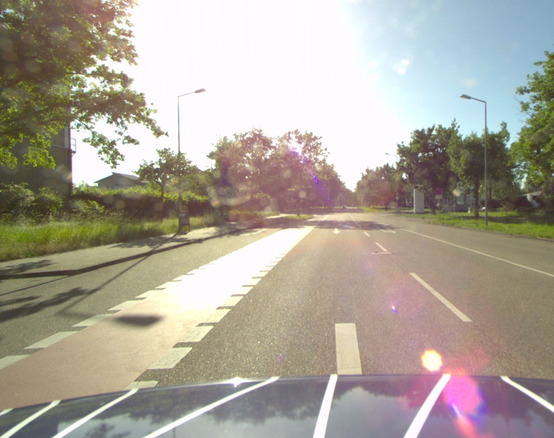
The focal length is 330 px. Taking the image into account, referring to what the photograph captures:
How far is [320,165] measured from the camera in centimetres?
3791

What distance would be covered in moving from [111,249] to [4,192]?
9.72m

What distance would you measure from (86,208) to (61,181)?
5069 millimetres

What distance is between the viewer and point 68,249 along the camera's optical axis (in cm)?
1361

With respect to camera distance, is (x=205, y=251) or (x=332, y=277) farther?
(x=205, y=251)

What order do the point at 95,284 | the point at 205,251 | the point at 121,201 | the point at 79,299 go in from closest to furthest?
1. the point at 79,299
2. the point at 95,284
3. the point at 205,251
4. the point at 121,201

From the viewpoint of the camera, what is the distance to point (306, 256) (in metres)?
11.1

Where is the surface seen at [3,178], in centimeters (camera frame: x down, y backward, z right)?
(-251, -2341, -1613)

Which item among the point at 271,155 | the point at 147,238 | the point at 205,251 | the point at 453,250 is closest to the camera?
the point at 453,250

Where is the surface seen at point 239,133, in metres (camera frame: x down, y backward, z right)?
(-11.91, -47.33, -4.63)

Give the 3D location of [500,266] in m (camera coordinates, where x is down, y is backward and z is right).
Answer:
(1.27, -7.98, 5.97)

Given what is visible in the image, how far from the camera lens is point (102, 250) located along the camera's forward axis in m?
14.3

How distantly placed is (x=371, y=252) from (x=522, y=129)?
13124 mm

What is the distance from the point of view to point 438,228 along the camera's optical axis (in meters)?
21.9

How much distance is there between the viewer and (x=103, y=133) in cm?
1743

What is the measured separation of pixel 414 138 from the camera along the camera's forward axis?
35779 mm

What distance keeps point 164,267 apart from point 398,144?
3433 cm

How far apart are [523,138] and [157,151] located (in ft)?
71.7

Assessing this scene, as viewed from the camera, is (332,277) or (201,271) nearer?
(332,277)

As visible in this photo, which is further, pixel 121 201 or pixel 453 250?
pixel 121 201

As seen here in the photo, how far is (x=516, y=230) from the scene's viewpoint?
1614cm

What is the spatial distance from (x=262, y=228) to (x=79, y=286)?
1808cm

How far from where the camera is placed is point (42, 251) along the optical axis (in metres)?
12.6
